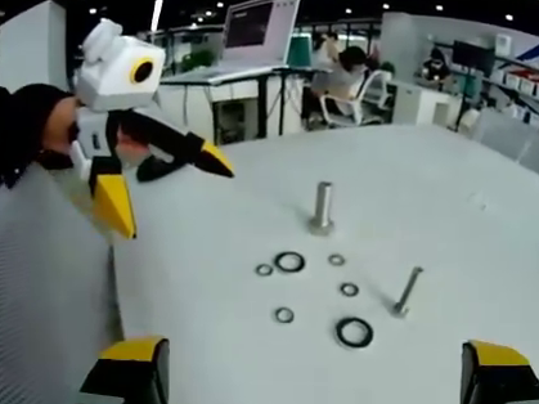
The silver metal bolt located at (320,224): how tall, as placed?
60 millimetres.
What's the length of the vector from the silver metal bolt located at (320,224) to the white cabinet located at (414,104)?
3136 millimetres.
